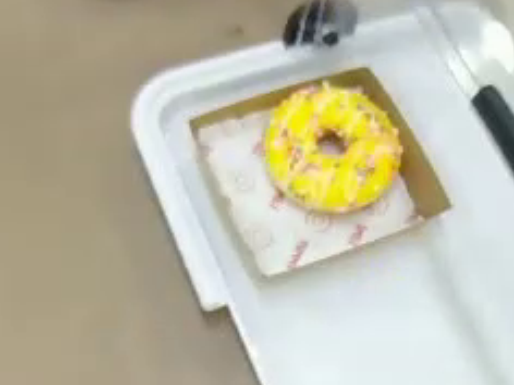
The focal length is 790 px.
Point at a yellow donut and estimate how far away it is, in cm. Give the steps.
Location: (332, 148)
Opposite edges: (283, 102), (378, 197)
Span in pixels = √((378 - 283)² + (197 - 102)²) = 134 px
Physical span ≈ 9.4 cm
Depth = focal length × physical span / span in pixels = 790 × 9.4 / 134 = 55.4 cm
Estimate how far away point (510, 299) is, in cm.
53.8
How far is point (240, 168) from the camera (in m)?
0.54
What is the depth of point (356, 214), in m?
0.54
